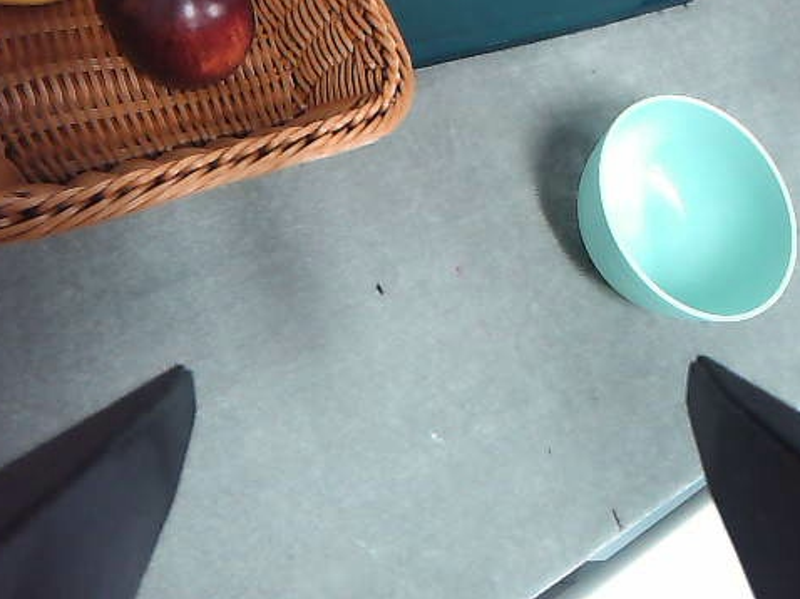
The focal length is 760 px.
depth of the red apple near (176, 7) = 30.1 cm
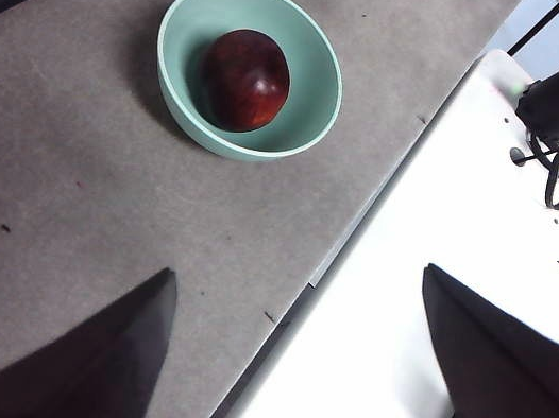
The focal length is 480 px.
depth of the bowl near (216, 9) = 32.1 cm
